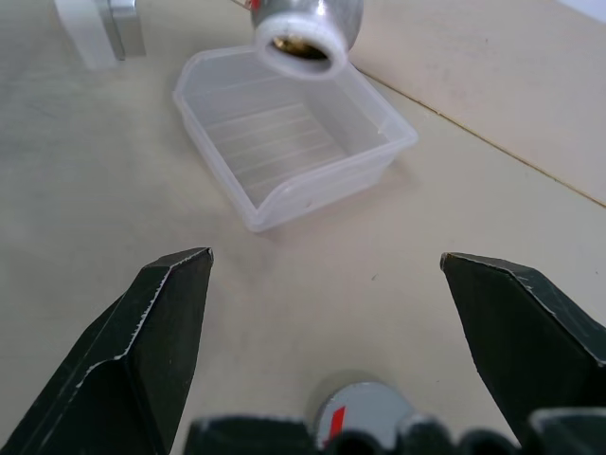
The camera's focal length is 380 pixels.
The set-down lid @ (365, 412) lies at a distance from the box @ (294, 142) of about 7 inches.
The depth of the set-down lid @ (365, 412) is 7 inches.
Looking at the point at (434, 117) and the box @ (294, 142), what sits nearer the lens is the box @ (294, 142).
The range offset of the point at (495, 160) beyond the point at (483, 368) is 9 inches.
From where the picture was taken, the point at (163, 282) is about 3 inches away.
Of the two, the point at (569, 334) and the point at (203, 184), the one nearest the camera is the point at (569, 334).
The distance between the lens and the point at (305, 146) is 10 inches.
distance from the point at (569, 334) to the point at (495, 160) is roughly 11 inches
